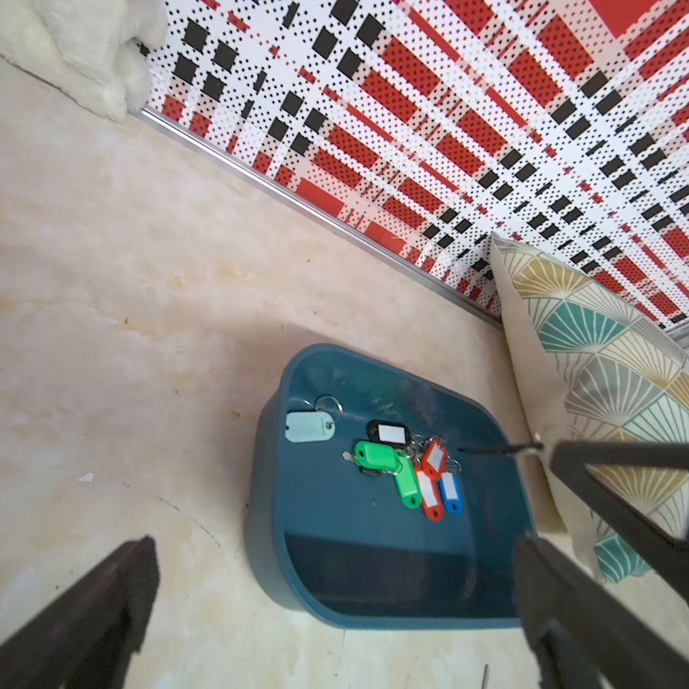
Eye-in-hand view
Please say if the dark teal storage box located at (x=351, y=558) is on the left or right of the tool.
Right
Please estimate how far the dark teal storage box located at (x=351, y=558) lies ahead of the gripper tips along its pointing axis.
127 millimetres
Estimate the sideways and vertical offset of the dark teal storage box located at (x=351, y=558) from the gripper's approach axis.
14 millimetres right, 178 millimetres down
